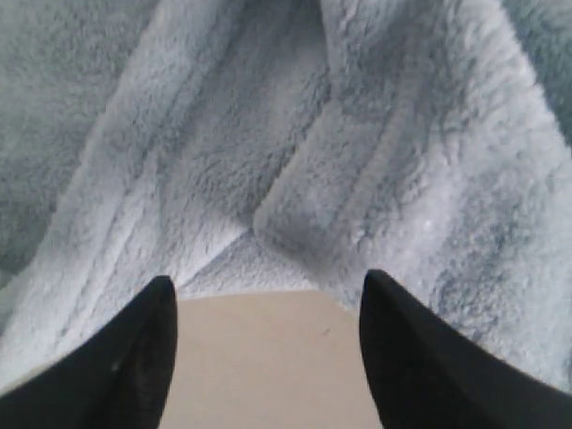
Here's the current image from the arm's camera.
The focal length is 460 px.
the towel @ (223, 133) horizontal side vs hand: left
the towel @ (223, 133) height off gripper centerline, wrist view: 0.030 m up
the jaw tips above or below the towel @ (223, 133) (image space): below
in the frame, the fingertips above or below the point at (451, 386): above
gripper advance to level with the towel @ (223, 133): 0.062 m
